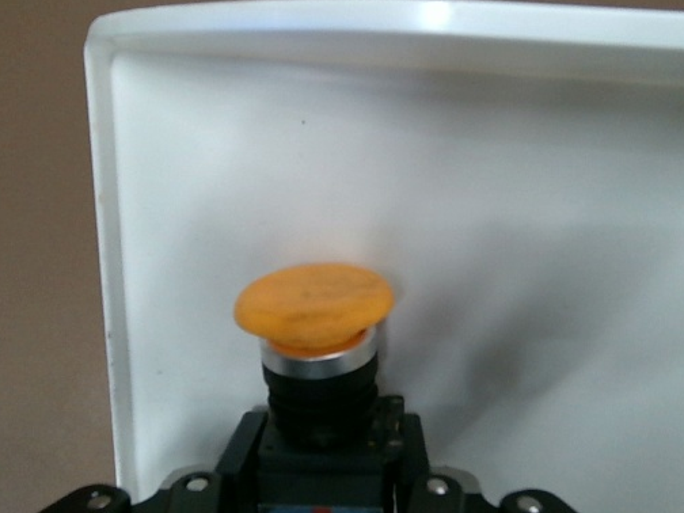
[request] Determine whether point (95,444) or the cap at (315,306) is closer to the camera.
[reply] cap at (315,306)
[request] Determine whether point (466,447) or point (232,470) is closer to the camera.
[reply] point (232,470)
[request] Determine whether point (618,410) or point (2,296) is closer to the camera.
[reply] point (618,410)
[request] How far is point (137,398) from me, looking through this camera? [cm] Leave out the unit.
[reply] 16.8
